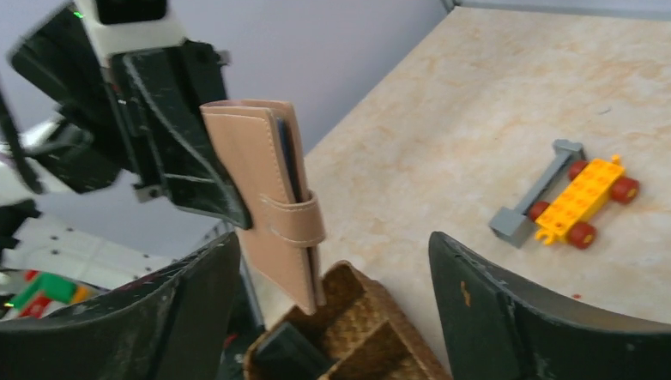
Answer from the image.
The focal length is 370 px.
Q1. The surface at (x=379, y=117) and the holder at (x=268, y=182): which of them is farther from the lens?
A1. The surface at (x=379, y=117)

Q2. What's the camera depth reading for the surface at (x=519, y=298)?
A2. Roughly 8.2 centimetres

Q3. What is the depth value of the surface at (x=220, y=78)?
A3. Roughly 24.0 centimetres

